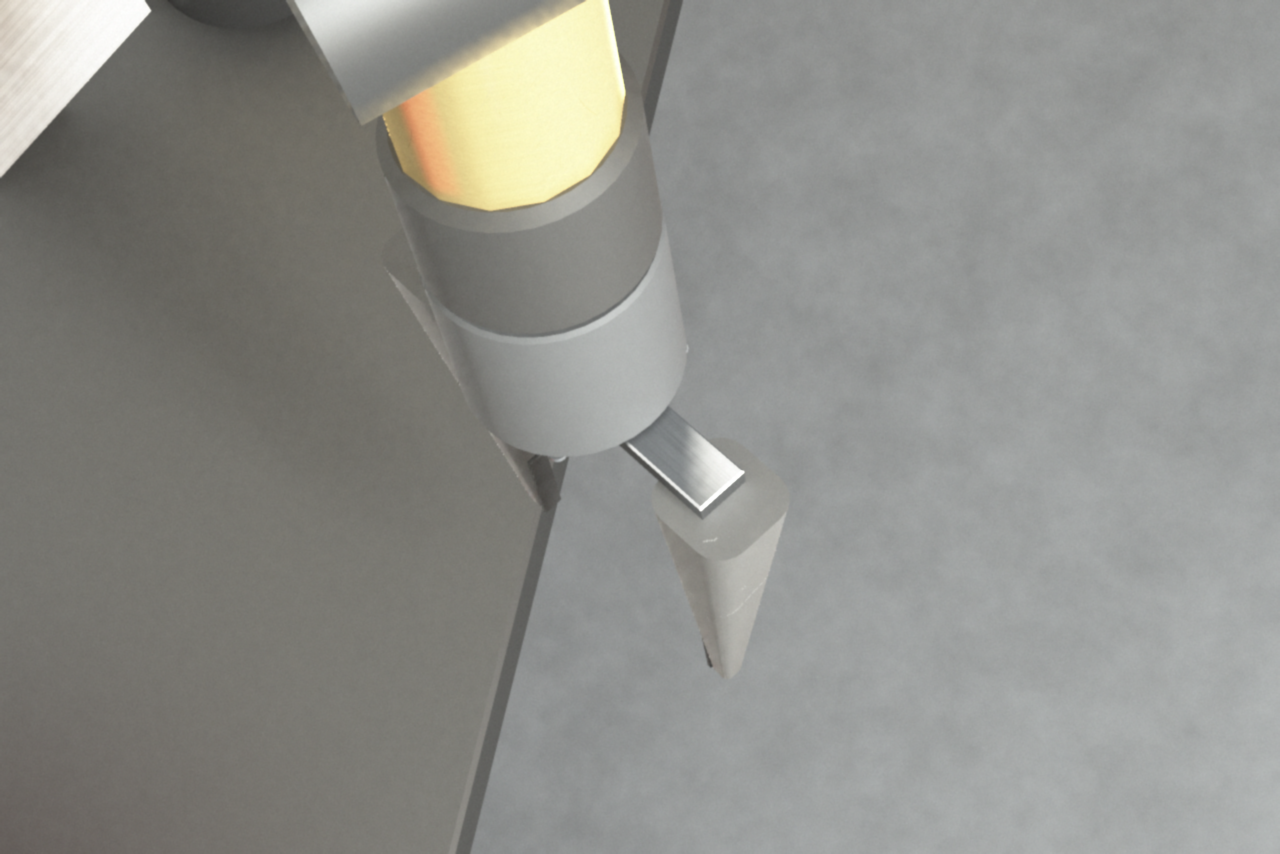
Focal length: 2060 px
From where this photo was taken, how far away is point 60,33 (inches)? Number only.
=> 31.9
Which lies at the greater depth: point 391,226 or point 514,454?
=> point 391,226
What distance separates point 911,76 from the camera (inches)? Number only.
=> 59.4
What's the distance to point 63,6 from the camera position (inches)? Number only.
=> 31.6
